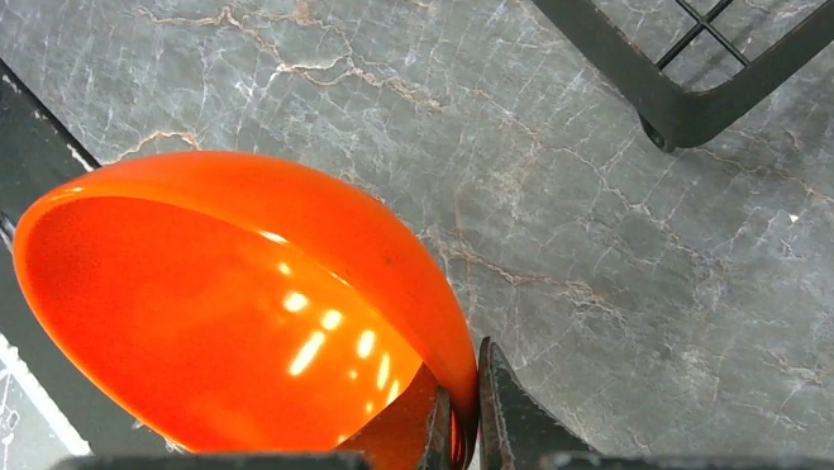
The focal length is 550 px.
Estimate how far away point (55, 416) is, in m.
0.307
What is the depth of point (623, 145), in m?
0.219
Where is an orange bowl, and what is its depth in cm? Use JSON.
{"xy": [239, 294], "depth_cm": 16.4}
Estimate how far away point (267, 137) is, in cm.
27.0
